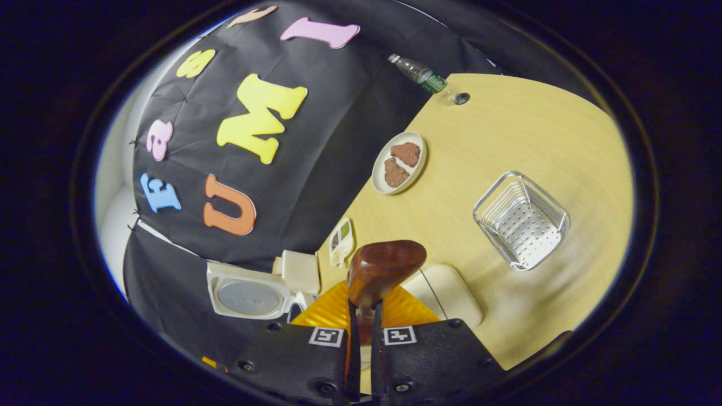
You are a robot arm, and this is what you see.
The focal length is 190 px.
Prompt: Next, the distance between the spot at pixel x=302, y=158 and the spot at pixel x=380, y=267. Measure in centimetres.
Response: Roughly 67.5 cm.

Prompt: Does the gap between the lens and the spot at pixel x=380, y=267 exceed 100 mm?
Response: No.

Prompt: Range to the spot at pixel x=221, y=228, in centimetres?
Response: Roughly 75.3 cm.

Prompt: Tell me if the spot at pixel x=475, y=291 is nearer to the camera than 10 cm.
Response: No.

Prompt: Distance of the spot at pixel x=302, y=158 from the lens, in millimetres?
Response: Roughly 654 mm.

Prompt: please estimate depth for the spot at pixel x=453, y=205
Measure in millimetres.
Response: Roughly 305 mm.

